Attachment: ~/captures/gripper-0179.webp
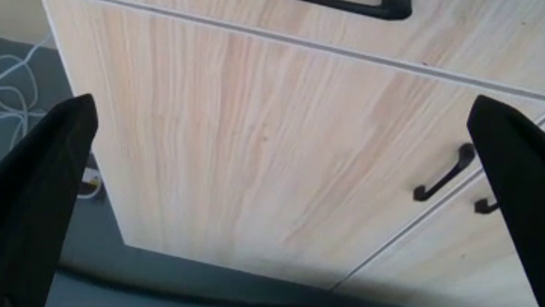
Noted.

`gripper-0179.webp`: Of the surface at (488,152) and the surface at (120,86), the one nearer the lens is the surface at (488,152).
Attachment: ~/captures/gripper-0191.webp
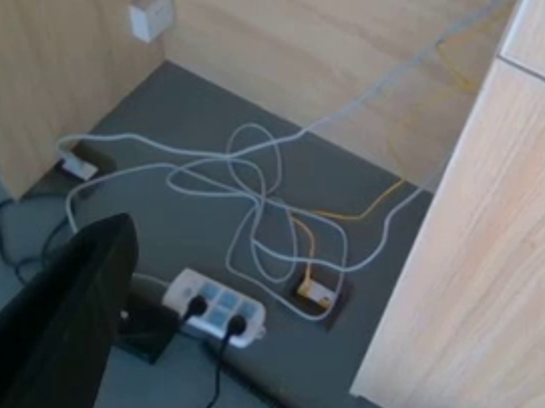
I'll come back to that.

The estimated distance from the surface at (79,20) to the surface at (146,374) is 56 cm.
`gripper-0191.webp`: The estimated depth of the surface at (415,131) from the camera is 111 cm.
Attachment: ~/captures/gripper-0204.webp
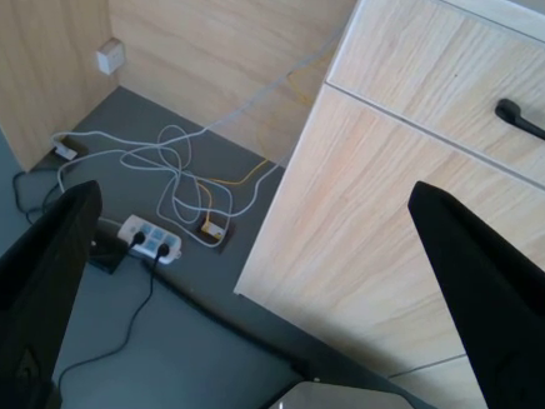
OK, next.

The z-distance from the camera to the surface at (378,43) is 40 cm.
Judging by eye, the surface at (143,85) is 120 cm from the camera.
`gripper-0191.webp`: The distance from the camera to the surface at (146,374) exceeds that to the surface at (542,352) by 37 cm.
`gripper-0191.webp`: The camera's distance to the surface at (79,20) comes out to 110 cm.
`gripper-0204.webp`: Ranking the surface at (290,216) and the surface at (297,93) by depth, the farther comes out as the surface at (297,93).
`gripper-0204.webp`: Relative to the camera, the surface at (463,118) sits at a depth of 43 cm.
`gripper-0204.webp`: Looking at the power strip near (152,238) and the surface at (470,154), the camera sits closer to the surface at (470,154).
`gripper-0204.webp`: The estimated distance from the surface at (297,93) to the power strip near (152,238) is 50 cm.
